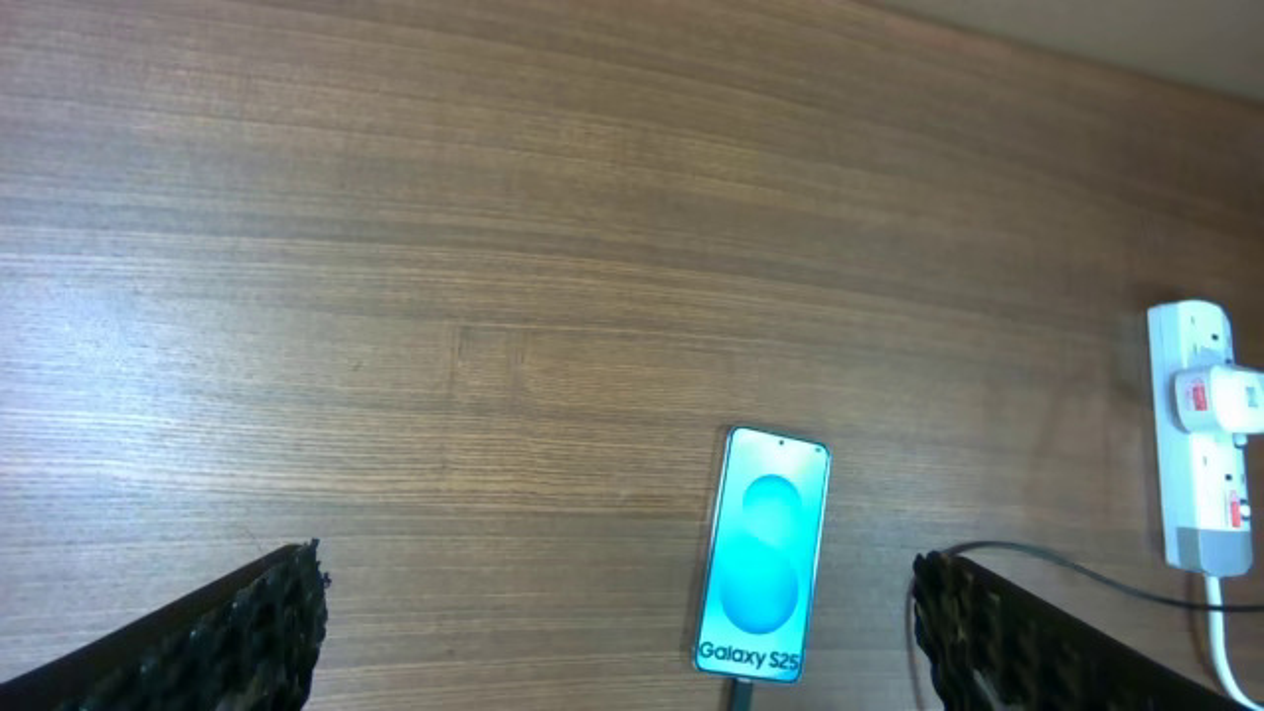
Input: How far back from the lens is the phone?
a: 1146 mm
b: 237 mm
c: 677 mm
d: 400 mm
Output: d
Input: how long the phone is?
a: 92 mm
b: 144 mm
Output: b
